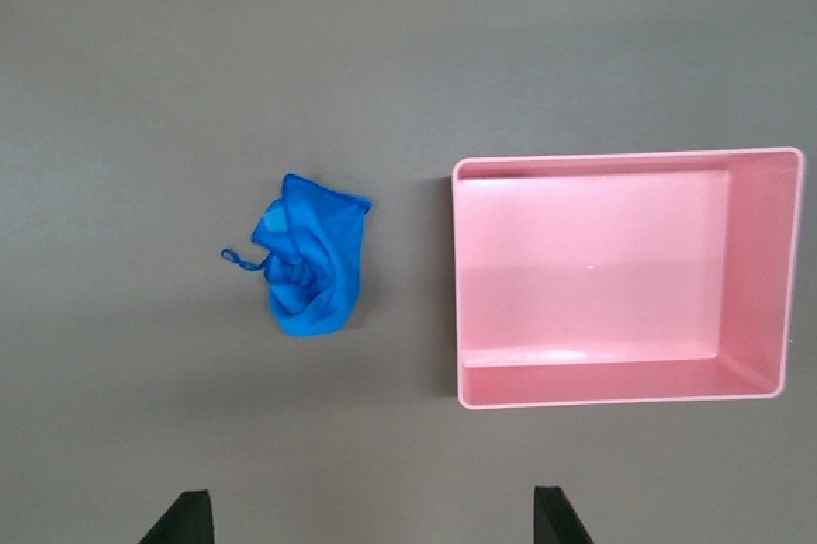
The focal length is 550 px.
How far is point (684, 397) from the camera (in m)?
0.543
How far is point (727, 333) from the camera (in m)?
0.609
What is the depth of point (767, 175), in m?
0.540
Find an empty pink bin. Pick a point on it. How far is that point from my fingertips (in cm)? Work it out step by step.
Where the fingertips would meet: at (373, 498), depth ≈ 16.4 cm
Empty pink bin: at (625, 277), depth ≈ 61.1 cm
Ahead = object depth − fingertip depth = 61.1 − 16.4 = 44.7 cm
Right of the fingertips ≈ 25.3 cm
Down from the fingertips ≈ -8.5 cm
Distance = √(ahead² + right² + down²) = √(44.7² + 25.3² + (-8.5)²) = 52.1 cm
